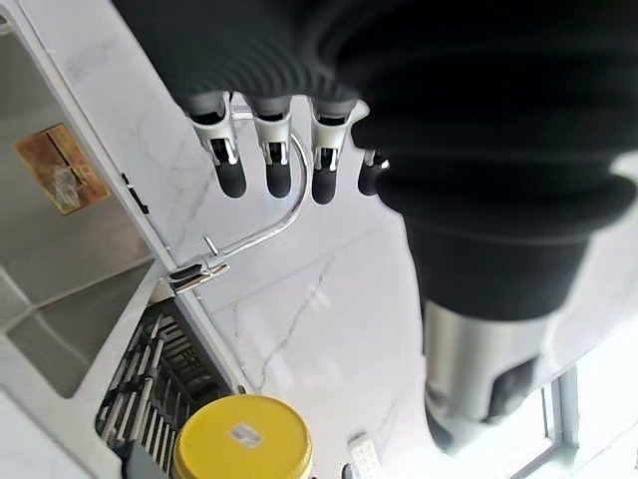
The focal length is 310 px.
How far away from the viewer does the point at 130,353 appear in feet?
1.133

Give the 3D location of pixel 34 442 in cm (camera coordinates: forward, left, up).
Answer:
(14.0, 13.1, -8.4)

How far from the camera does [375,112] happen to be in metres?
0.065

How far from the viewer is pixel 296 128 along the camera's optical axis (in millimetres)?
658

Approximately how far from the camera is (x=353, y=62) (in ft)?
0.202

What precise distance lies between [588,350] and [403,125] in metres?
1.626

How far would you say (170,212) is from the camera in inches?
24.84

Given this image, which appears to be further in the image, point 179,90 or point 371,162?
point 371,162

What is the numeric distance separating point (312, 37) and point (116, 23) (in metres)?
0.686

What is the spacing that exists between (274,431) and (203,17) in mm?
469

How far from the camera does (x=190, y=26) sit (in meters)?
0.065

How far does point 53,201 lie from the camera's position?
0.475m

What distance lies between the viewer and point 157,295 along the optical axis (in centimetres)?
50.4

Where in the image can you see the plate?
(241, 439)

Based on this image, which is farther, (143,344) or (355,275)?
(355,275)

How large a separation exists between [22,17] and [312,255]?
636 millimetres

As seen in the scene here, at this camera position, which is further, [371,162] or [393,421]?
[393,421]

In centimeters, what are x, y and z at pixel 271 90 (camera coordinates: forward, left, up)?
(8.3, 1.4, 4.4)
